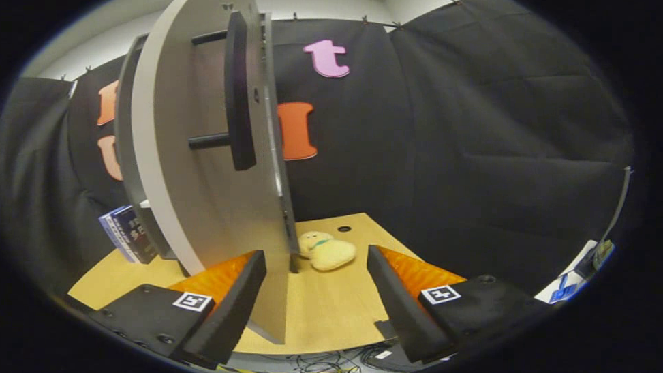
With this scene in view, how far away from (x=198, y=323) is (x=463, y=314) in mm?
97

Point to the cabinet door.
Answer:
[197,148]

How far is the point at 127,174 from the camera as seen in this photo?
382 mm

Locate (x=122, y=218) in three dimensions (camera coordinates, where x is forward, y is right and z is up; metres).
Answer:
(0.495, -0.691, -0.137)

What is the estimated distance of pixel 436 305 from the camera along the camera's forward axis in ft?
0.229

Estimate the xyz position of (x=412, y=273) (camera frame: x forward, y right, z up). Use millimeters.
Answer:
(109, 45, -55)

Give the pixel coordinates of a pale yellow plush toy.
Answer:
(326,251)

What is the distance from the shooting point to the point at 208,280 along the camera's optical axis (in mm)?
95

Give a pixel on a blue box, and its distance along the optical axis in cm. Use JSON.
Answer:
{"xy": [128, 234], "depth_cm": 50.7}

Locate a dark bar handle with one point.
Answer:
[238,89]

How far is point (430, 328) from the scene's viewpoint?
58 millimetres

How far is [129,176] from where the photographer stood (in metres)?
0.391

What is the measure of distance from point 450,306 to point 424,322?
0.013 metres

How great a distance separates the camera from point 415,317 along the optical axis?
68 mm

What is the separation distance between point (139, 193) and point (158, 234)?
0.150 metres

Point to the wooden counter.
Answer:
[326, 311]

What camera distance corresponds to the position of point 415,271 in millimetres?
111

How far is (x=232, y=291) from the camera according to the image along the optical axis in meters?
0.089
